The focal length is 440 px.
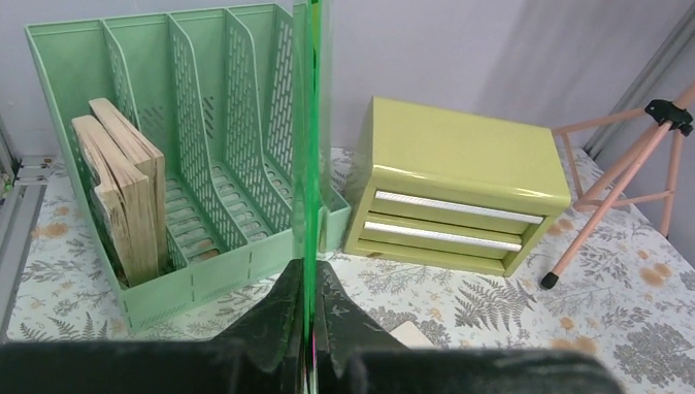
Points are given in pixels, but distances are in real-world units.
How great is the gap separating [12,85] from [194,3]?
297mm

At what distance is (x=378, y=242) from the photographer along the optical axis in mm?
687

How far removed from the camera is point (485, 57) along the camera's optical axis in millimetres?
820

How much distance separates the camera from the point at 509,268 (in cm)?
71.2

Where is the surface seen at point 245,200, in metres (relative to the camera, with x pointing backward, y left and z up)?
(-0.723, 0.168, -0.006)

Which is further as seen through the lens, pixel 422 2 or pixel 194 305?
pixel 422 2

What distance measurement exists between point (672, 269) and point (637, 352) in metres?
0.240

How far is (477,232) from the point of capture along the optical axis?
2.198 feet

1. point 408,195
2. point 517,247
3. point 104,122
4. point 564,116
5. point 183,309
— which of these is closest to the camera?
point 104,122

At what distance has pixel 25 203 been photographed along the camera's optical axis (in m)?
0.645

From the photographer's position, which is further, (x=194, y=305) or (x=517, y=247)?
(x=517, y=247)

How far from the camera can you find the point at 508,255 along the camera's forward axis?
2.322 ft

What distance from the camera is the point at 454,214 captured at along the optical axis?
25.09 inches

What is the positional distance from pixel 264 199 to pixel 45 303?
1.063ft

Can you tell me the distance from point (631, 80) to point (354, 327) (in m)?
1.083

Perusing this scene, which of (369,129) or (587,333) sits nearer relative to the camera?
(369,129)

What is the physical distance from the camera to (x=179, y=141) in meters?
0.671

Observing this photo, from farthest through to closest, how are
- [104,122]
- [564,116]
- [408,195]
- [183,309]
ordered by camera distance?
[564,116] → [408,195] → [183,309] → [104,122]

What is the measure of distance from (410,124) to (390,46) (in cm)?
19.4

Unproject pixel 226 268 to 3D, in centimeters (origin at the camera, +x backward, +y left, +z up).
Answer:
(-55.3, 15.5, -9.2)

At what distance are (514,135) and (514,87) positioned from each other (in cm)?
27.7

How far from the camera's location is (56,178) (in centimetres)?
67.3

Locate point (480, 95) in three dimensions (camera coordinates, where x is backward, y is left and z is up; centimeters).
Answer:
(-88.1, -25.3, 19.5)
